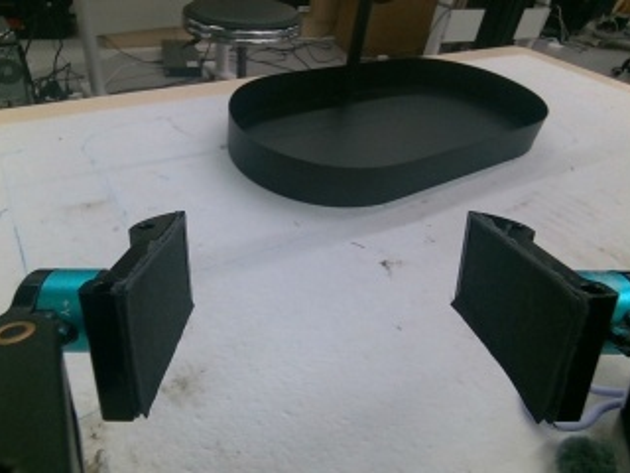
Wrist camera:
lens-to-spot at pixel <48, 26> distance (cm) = 203.0
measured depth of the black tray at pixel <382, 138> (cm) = 36.4
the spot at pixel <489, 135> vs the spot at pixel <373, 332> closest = spot at pixel <373, 332>
